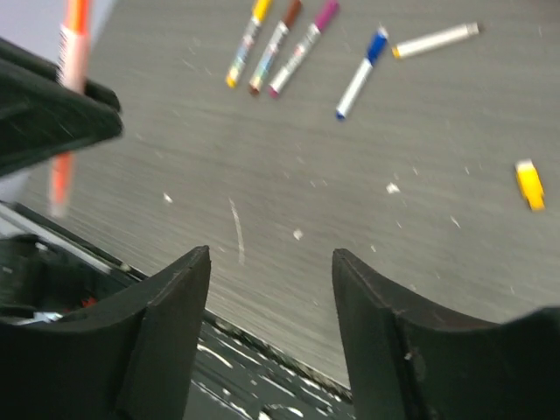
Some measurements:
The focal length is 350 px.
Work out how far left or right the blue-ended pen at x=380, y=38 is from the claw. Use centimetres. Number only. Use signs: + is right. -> 11.7
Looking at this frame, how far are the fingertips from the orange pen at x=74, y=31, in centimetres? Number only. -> 12.1
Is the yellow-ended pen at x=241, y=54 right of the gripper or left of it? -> left
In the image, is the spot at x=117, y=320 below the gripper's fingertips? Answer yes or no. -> yes
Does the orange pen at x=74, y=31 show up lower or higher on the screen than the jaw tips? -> higher
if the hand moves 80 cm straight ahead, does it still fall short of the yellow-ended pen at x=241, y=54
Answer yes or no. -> no
